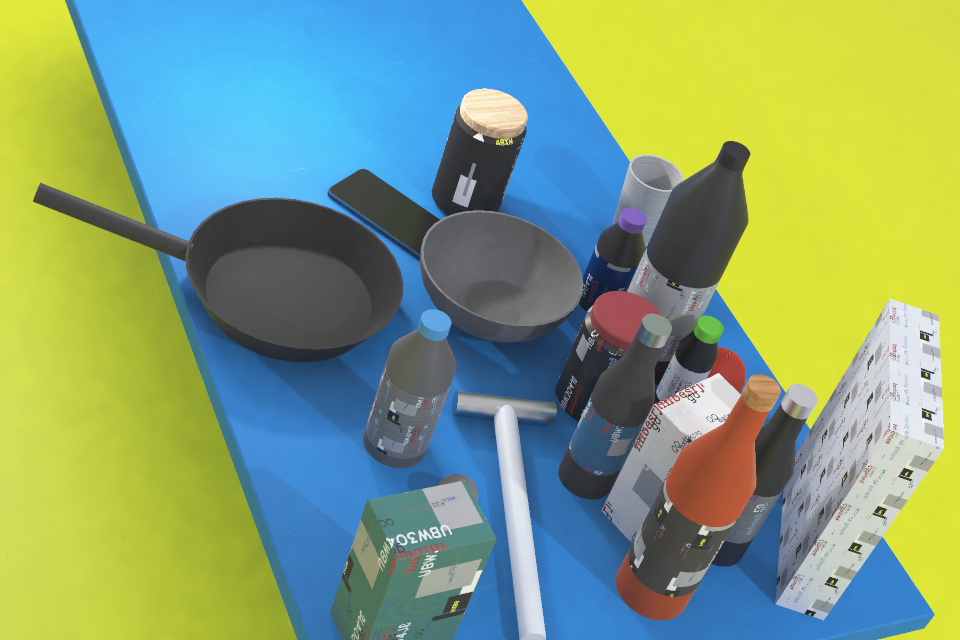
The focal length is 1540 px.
Question: How much more depth does the phone at column 384, row 209 have than point column 290, row 583, in feet?
Answer: 1.4ft.

Question: Tell me the distance between the camera and point column 645, row 476. I need it in feet.
Answer: 5.0ft.

Question: Determine whether point column 448, row 16 is positioned farther from the camera than the bottle at column 691, row 358. Answer yes or no.
Answer: Yes.

Question: Point column 280, row 489 or point column 225, row 188: which one is nearer the camera?
Answer: Point column 280, row 489.

Question: What's the distance from my viewpoint to point column 366, row 208, in feet?
Answer: 6.0ft.

Question: please estimate depth for point column 557, row 467
I need it in feet.
Answer: 5.4ft.

